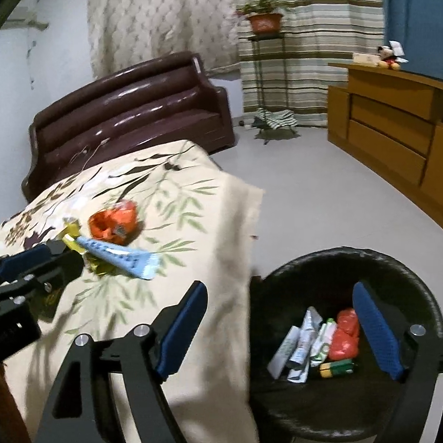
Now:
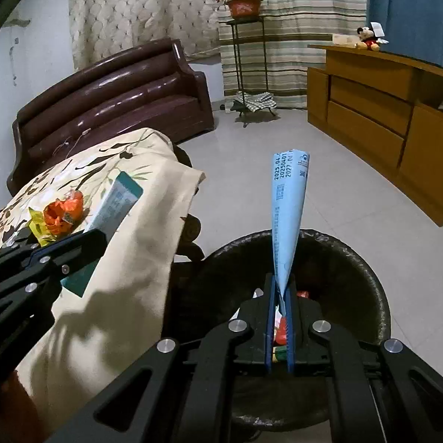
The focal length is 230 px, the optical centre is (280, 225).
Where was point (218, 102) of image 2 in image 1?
[237, 118]
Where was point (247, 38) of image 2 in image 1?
[268, 54]
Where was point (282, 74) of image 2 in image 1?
[301, 92]
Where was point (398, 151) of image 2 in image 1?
[419, 170]
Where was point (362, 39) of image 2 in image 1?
[382, 58]
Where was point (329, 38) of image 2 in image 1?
[349, 56]
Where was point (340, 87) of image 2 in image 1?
[361, 106]
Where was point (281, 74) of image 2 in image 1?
[301, 92]
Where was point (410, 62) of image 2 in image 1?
[430, 82]
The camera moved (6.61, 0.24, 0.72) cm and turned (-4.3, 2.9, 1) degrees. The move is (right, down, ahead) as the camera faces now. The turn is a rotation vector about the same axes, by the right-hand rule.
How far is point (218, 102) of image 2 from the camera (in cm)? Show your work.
Match in image 1: (237, 118)
Lens distortion: too large to triangulate
Depth by eye ~ 217.1 cm
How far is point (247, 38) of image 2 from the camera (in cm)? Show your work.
Match in image 1: (268, 54)
Lens distortion: too large to triangulate
Depth by eye ~ 148.3 cm
